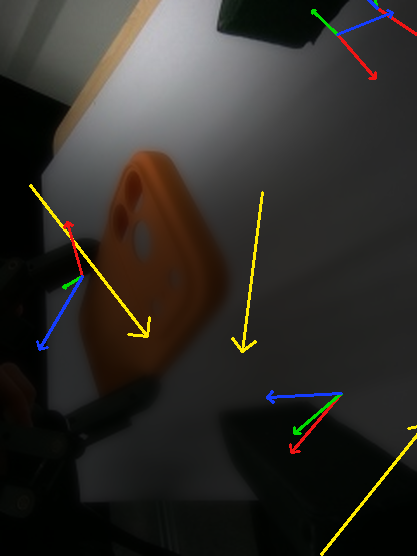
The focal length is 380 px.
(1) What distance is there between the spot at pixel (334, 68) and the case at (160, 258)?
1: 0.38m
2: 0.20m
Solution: 2
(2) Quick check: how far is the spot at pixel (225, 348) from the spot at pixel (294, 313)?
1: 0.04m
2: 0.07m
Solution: 2
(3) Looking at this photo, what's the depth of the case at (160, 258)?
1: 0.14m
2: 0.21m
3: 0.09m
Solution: 1
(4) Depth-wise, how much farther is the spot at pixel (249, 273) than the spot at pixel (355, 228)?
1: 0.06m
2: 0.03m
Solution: 1
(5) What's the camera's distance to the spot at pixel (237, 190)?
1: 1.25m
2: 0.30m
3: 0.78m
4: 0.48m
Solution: 2
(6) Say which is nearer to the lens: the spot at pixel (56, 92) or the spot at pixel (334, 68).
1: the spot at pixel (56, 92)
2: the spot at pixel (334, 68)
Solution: 2
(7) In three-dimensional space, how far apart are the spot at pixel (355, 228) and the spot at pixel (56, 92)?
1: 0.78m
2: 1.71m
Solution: 2
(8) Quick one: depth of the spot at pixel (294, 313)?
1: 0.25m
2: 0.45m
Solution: 1
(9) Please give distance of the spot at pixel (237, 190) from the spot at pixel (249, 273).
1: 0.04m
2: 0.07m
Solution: 2
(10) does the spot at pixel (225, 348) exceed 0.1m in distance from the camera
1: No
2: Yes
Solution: 2
